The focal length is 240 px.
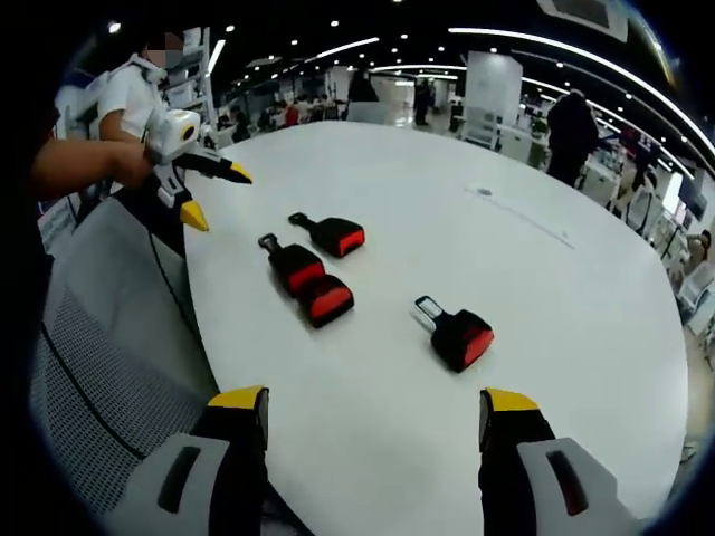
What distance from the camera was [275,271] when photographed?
0.278 metres

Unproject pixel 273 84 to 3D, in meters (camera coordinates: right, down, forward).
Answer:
(-2.030, -4.269, 3.651)

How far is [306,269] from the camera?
0.877 ft

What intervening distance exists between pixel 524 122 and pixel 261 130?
17.113 feet

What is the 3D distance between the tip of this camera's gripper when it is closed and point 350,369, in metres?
0.091

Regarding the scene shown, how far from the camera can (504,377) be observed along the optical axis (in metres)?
0.194

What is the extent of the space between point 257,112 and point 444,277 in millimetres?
5778

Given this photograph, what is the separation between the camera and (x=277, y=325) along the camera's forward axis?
0.247 meters

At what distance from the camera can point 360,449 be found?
0.514 ft

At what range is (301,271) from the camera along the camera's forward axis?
0.264 metres

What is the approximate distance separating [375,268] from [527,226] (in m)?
0.348

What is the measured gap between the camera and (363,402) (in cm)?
18.7

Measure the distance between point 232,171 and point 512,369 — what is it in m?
0.453

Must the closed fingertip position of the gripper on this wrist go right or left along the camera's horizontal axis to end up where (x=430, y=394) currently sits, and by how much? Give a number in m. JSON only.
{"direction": "right", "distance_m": 0.055}

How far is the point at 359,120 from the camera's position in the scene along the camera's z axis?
146.3cm

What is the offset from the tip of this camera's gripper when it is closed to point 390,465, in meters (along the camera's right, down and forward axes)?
(0.016, 0.089, 0.021)

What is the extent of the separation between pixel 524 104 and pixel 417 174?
4.546 metres

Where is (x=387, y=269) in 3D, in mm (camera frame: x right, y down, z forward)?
(29, -10, 307)

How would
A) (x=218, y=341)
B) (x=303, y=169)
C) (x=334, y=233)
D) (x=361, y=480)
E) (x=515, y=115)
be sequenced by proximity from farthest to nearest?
(x=515, y=115)
(x=303, y=169)
(x=334, y=233)
(x=218, y=341)
(x=361, y=480)

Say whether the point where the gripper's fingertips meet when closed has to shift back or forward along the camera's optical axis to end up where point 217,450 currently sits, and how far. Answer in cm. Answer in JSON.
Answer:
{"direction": "back", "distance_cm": 7.6}

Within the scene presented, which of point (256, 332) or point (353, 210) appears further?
point (353, 210)

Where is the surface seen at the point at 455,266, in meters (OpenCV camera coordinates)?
(0.124, -0.015, 0.310)

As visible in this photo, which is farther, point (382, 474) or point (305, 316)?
point (305, 316)

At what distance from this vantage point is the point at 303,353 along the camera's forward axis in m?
0.223

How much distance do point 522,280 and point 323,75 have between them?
18.747 feet

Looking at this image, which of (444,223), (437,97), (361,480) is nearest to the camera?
(361,480)

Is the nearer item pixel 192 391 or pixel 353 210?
pixel 192 391
